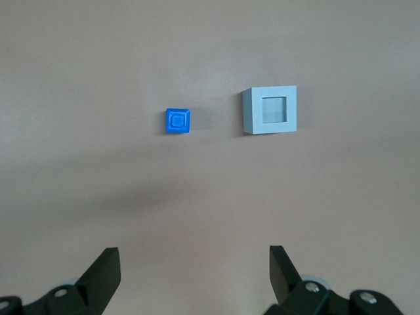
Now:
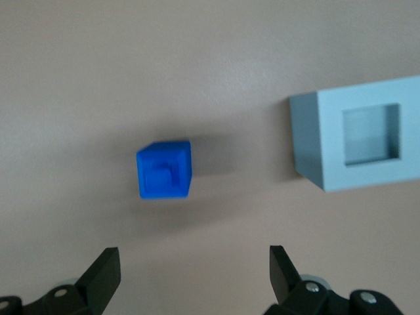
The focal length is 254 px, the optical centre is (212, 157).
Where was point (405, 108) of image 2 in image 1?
[288, 99]
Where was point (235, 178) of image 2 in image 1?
[211, 132]
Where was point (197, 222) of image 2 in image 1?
[189, 155]
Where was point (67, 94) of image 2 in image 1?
[125, 78]
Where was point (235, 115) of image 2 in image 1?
[214, 98]
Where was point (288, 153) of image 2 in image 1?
[240, 121]
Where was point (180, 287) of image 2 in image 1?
[175, 194]
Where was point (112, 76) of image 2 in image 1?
[151, 71]
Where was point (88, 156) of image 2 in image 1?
[132, 113]
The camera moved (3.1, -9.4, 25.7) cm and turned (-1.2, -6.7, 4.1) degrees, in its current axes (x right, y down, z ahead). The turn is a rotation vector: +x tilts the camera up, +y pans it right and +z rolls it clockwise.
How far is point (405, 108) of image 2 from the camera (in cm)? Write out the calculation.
Match in image 1: (288, 99)
Lens distortion: small
Without the rotation = (288, 99) rotated by (1.2, 6.7, -4.1) degrees = (317, 84)
Disparity in x = 317 - 405 = -88 px
Pixels from centre = 317 - 212 = 105 px
Depth = (focal length × move right - pixels from centre × move ahead) / disparity = (254 × 3.1 - 105 × 25.7) / (-88) = (787.4 - 2698.5) / (-88) = -1911.1 / (-88) = 21.7 cm
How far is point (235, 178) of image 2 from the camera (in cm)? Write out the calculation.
Match in image 1: (211, 132)
Lens distortion: small
Without the rotation = (211, 132) rotated by (1.2, 6.7, -4.1) degrees = (239, 126)
Disparity in y = 126 - 178 = -52 px
Pixels from centre = 126 - 157 = -31 px
Depth = (focal length × move down - pixels from centre × move ahead) / disparity = (254 × (-9.4) - (-31) × 25.7) / (-52) = (-2387.6 - (-796.7)) / (-52) = -1590.9 / (-52) = 30.6 cm
